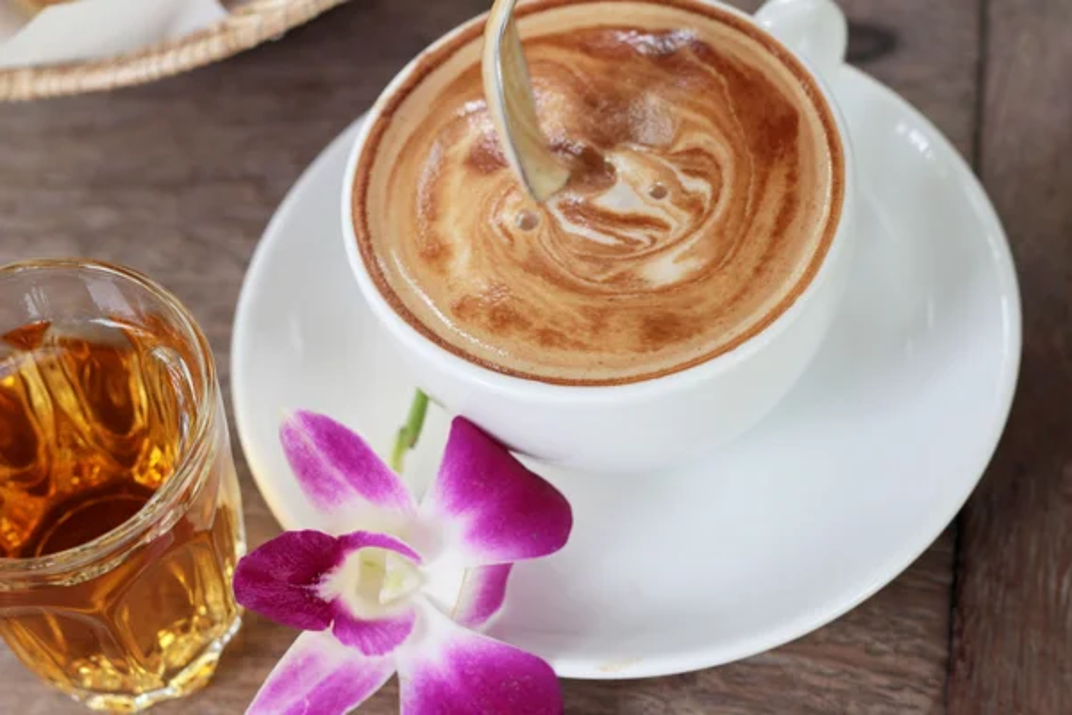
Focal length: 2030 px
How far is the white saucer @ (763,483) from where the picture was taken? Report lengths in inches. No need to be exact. The white saucer @ (763,483) appears at a camera distance of 15 in.
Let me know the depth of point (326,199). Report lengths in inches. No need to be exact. In camera coordinates, point (326,199) has a depth of 17 in.
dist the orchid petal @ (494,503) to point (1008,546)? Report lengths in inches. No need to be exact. Straight-line distance, the orchid petal @ (494,503) to point (1008,546): 4 in.
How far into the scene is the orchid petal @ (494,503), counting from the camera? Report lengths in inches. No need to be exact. From the viewpoint of this photo, the orchid petal @ (494,503) is 15 in away.
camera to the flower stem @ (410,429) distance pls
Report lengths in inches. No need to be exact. The depth of the flower stem @ (410,429) is 16 in.
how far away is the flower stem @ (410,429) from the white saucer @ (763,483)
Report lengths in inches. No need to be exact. Going straight from the white saucer @ (763,483) to the flower stem @ (410,429) covers 3 in.
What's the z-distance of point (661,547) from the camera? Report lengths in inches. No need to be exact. Point (661,547) is at a depth of 15 in.
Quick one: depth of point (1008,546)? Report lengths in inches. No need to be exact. Point (1008,546) appears at a camera distance of 15 in.
